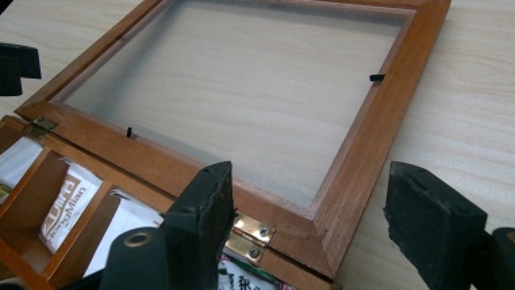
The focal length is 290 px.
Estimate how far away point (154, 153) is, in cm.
16.5
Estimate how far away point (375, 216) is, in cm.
16.7
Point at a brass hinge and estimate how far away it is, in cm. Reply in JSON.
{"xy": [252, 233], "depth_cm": 12.8}
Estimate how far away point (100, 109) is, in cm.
26.7
